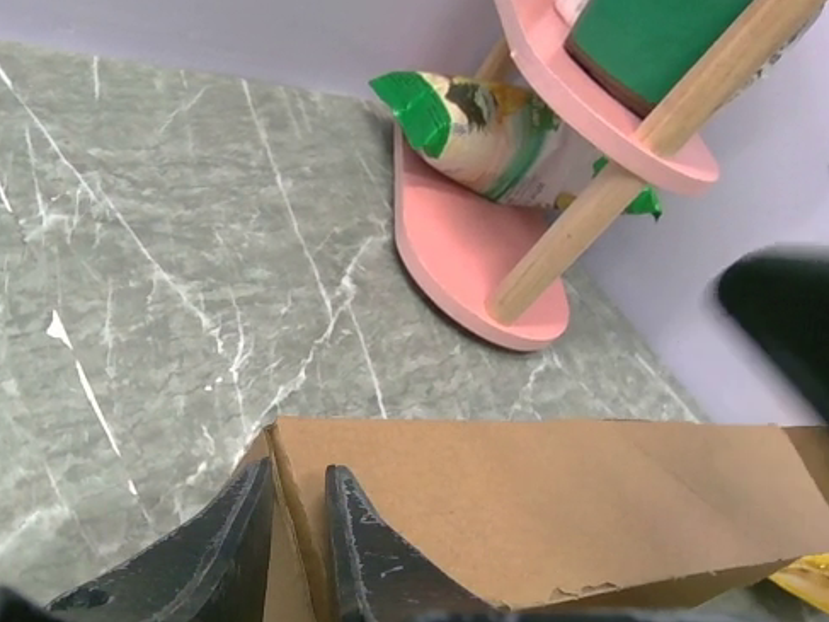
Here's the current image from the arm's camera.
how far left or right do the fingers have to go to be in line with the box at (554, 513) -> About 2.8 inches right, I think.
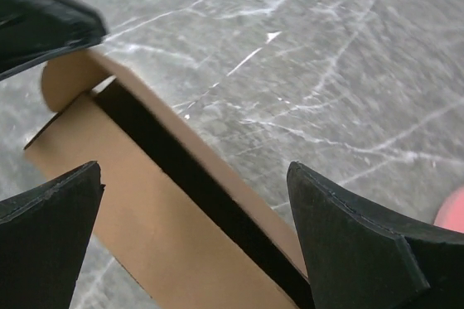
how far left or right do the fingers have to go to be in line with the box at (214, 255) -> About 0.4 inches right, I think.
